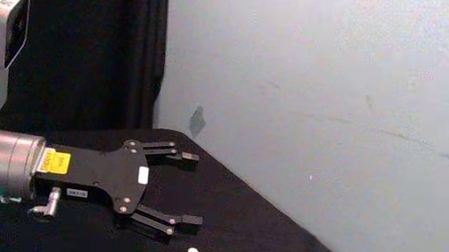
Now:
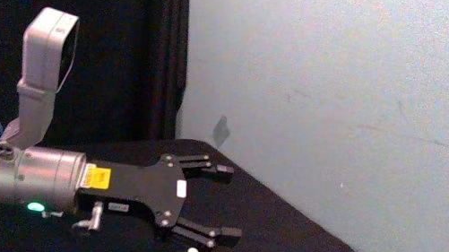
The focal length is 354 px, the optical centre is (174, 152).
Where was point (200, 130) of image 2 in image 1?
[176, 120]
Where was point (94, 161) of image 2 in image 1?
[54, 146]
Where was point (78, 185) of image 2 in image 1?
[35, 169]
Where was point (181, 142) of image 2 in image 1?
[156, 131]
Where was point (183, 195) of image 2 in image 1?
[144, 181]
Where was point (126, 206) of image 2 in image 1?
[85, 192]
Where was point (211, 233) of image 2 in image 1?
[171, 221]
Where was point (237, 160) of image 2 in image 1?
[211, 151]
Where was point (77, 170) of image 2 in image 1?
[34, 154]
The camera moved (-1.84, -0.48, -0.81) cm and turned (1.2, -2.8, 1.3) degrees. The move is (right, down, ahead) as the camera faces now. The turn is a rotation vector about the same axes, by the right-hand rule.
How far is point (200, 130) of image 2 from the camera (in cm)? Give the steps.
Same point in image 1: (176, 120)
Lens distortion: small
With the camera's turn undone = (176, 120) rotated by (-1.2, 2.8, -1.3) degrees = (193, 127)
Parallax in x = 193 - 200 = -7 px, too small to triangulate
Estimated depth ≈ 88.5 cm
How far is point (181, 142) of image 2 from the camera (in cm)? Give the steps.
Same point in image 1: (156, 131)
Lens distortion: small
With the camera's turn undone = (156, 131) rotated by (-1.2, 2.8, -1.3) degrees = (173, 139)
Parallax in x = 173 - 181 = -8 px, too small to triangulate
Estimated depth ≈ 84.4 cm
